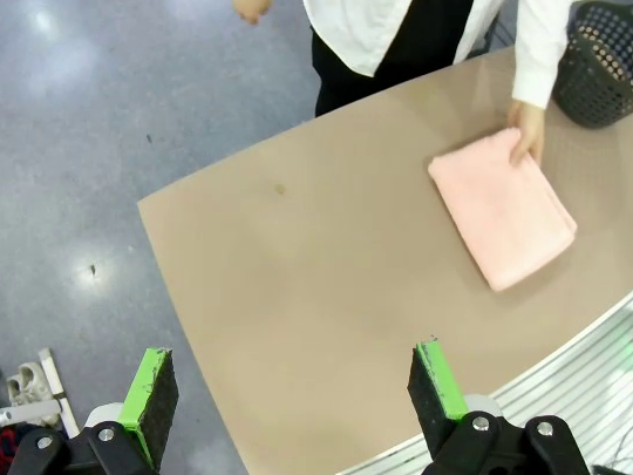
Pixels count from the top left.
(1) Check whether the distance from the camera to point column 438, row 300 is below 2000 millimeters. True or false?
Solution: True
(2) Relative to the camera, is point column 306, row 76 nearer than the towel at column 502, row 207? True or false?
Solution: False
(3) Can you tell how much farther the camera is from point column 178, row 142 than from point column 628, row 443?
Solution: 983 millimeters
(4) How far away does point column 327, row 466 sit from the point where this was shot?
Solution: 654 millimeters
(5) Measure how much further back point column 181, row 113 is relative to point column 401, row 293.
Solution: 1062 millimeters
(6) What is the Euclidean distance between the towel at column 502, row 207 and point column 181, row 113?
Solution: 1513 millimeters
